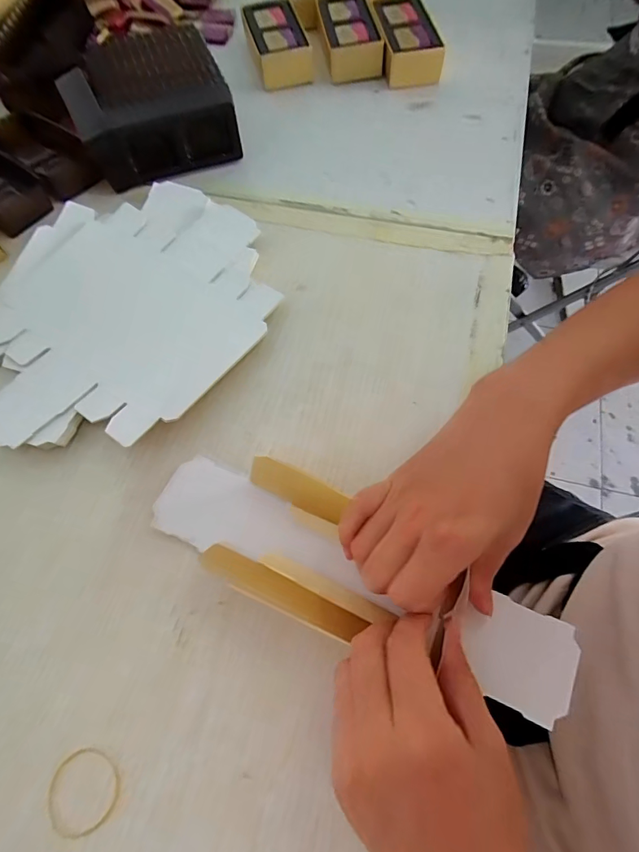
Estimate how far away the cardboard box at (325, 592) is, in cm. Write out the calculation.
Edge pixels: (168, 479), (572, 688)
True size: about 25.8 cm
Apparent size = sqrt((572 - 168)^2 + (688 - 479)^2) = 455 px
Focal length: about 420 px
Distance from the camera = focal length * true size / apparent size = 420 * 25.8 / 455 = 23.8 cm
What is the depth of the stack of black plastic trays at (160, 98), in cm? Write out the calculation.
Edge pixels: (75, 128), (228, 85)
True size: about 14.9 cm
Apparent size = sqrt((228 - 75)^2 + (128 - 85)^2) = 159 px
Distance from the camera = focal length * true size / apparent size = 420 * 14.9 / 159 = 39.4 cm
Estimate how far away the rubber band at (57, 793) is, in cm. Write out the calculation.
Edge pixels: (84, 747), (84, 837)
True size: about 4.5 cm
Apparent size = 837 - 747 = 90 px
Distance from the camera = focal length * true size / apparent size = 420 * 4.5 / 90 = 21.0 cm
